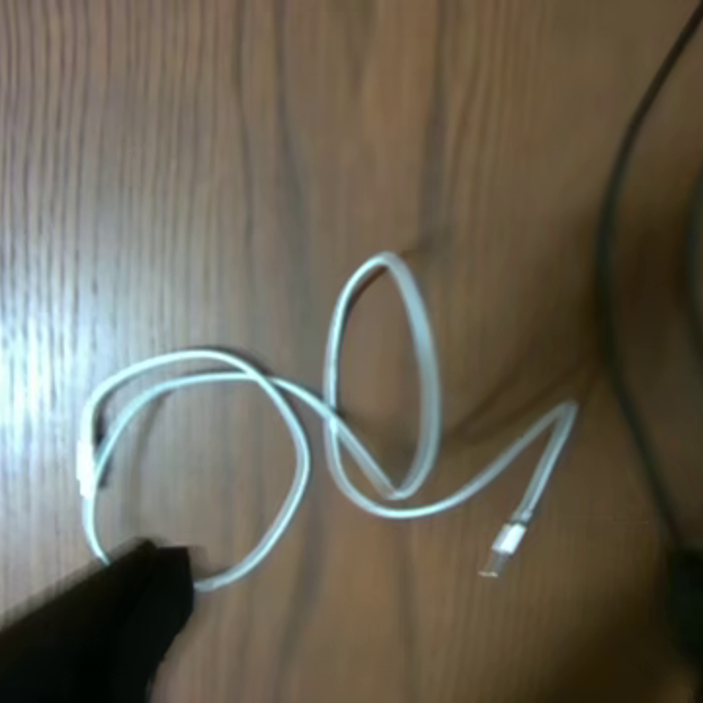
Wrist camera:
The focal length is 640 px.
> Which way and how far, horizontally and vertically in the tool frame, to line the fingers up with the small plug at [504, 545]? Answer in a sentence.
Move 34 millimeters to the right and 147 millimeters down.
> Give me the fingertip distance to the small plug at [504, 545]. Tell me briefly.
223 millimeters in a straight line.
